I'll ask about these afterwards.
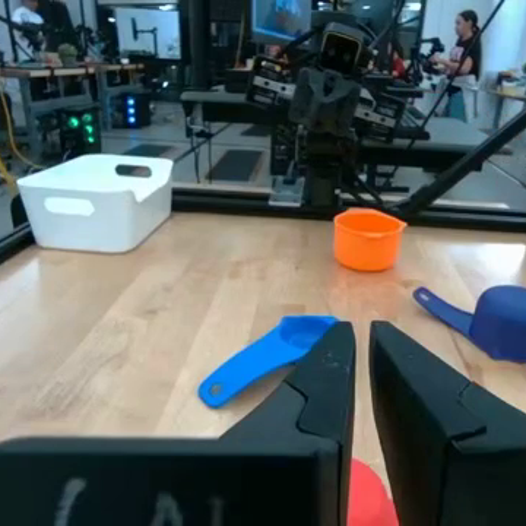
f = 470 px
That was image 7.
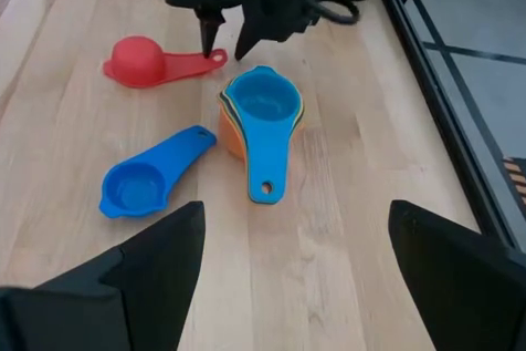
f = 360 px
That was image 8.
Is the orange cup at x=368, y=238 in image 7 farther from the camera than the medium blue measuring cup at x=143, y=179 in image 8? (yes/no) Yes
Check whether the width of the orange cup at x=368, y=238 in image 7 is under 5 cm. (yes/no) No
